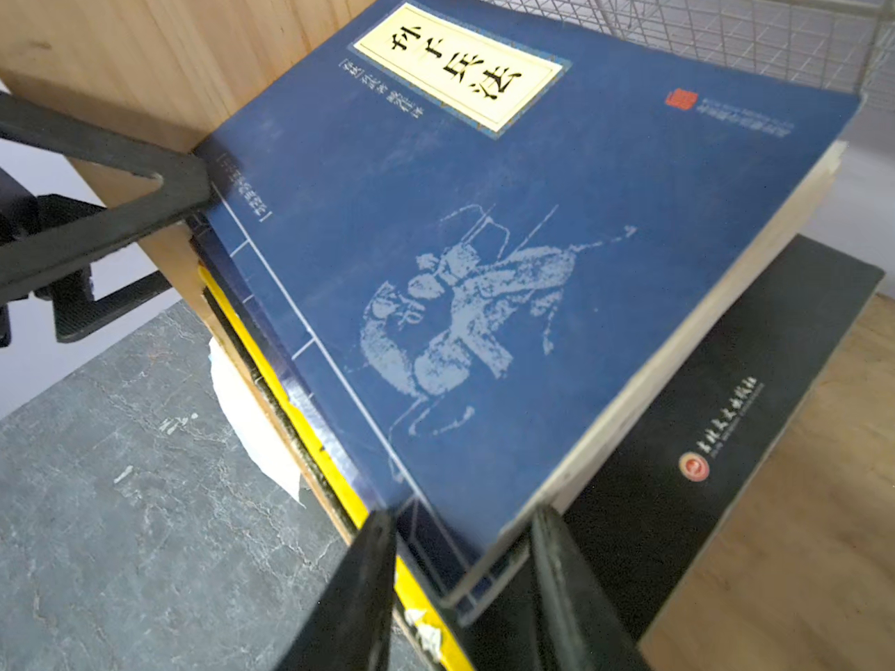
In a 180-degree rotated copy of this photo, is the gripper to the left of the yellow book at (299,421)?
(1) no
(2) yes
2
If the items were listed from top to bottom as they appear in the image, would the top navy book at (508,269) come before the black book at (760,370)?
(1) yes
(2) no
1
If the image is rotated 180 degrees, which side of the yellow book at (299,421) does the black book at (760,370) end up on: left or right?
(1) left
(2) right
1
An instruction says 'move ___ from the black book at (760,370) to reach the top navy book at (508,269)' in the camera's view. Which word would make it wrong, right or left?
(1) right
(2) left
1
